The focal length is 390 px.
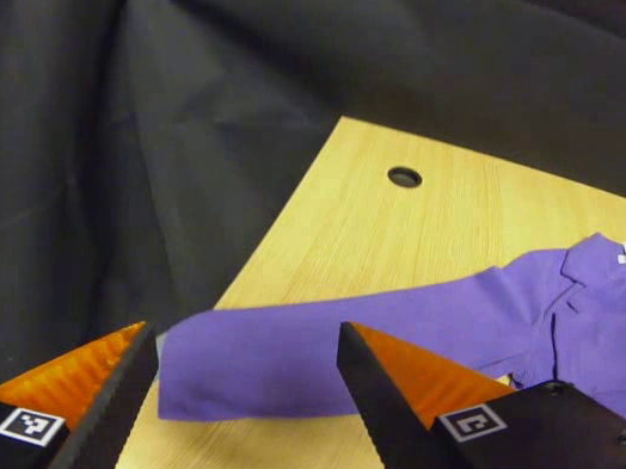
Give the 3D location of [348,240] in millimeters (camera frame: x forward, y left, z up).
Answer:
(492, -46, -10)

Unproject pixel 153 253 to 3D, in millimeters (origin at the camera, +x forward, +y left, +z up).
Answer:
(945, 415, -68)

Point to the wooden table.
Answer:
(423, 232)

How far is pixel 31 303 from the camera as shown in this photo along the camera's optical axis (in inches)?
21.78

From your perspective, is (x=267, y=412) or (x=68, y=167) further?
(x=68, y=167)

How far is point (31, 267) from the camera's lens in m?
0.53

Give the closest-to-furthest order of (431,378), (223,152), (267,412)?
(431,378), (267,412), (223,152)

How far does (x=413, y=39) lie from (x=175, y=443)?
2.152 feet

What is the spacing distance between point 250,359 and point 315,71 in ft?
1.79

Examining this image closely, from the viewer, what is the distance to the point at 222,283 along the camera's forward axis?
1047 millimetres

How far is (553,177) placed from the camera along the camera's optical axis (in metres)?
0.64

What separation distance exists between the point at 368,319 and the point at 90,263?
624 millimetres

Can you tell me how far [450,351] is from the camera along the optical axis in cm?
37.6

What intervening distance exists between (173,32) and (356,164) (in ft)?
1.47

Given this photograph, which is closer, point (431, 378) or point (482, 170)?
point (431, 378)

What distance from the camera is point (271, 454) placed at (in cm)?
28.0

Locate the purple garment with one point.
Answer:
(590,327)

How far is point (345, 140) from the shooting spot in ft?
2.22

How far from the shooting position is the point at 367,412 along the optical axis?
12.0 centimetres
